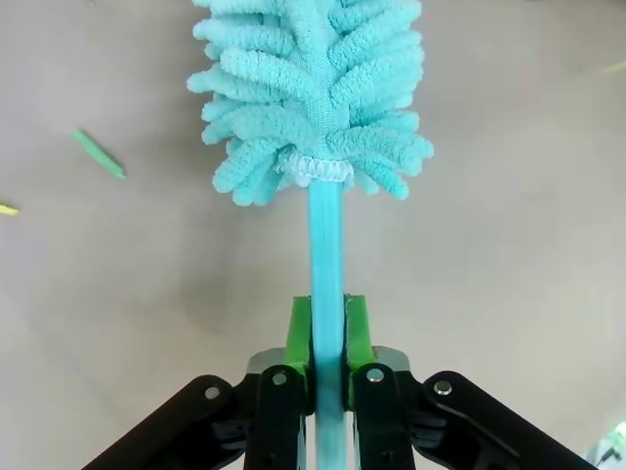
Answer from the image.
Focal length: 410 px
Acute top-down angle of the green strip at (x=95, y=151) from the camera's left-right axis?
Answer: ~44 deg
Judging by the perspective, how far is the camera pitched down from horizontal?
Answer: ~72 deg
